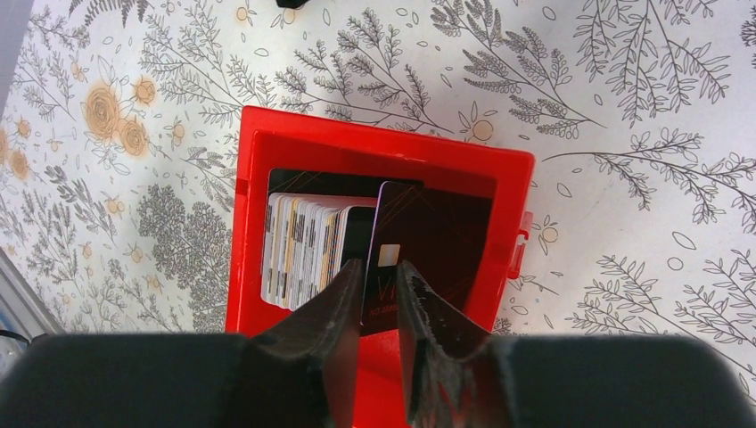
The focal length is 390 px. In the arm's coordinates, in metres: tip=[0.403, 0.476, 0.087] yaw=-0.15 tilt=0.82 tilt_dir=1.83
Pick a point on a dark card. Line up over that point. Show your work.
Dark card: pixel (431, 222)
Where the gripper would land: (379, 265)
Error right in the picture ~ 0.016 m
Error up in the picture ~ 0.017 m
Picture right, in the arm's axes = (cos(yaw), sin(yaw)) = (cos(-0.15), sin(-0.15)) = (0.989, -0.149)
Picture up, in the arm's axes = (-sin(yaw), cos(yaw)) = (0.149, 0.989)
Move = error right * picture right + error up * picture up = 0.016 * (0.989, -0.149) + 0.017 * (0.149, 0.989) = (0.018, 0.014) m
Target = tip + move = (0.403, 0.476) + (0.018, 0.014) = (0.421, 0.490) m
Length of the move = sqrt(0.018**2 + 0.014**2) = 0.023 m
Lined up to begin with (within 0.02 m)? 0.023 >= 0.02, so no
